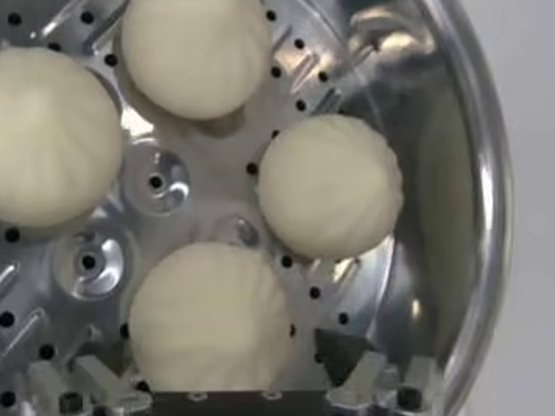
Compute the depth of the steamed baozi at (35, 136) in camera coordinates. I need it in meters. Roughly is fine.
Somewhere near 0.19 meters.
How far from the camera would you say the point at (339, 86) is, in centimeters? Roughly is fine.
Around 30 centimeters.
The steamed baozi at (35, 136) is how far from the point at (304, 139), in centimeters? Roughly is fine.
Close to 13 centimeters.
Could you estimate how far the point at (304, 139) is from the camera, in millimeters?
Approximately 257 millimeters.
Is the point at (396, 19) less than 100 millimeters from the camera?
no
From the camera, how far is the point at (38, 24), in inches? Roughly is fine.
9 inches from the camera.
